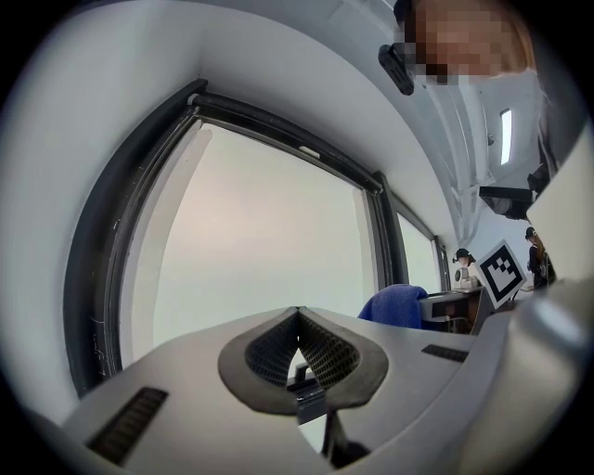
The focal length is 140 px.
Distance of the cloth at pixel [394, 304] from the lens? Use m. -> around 0.147 metres
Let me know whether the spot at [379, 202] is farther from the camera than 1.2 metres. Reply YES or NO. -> NO
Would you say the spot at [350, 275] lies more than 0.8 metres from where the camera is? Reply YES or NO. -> NO
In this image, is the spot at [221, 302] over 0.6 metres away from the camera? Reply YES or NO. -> NO
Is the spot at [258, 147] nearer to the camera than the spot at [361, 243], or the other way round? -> the spot at [258, 147]
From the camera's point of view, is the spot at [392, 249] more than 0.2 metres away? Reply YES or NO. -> YES
